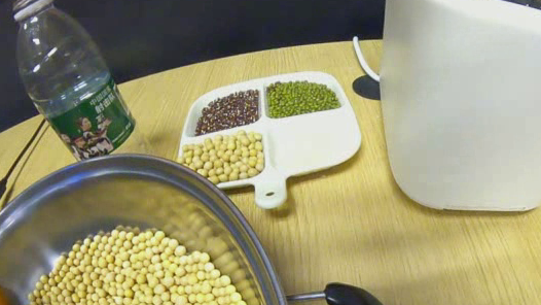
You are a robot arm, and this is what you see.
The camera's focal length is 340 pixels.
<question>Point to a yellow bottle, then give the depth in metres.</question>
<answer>This photo doesn't show any yellow bottle.</answer>
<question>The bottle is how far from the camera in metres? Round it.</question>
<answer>About 0.20 meters.</answer>
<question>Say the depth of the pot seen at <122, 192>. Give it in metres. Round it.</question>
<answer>About 0.21 meters.</answer>
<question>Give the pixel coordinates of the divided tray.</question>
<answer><313, 140></answer>
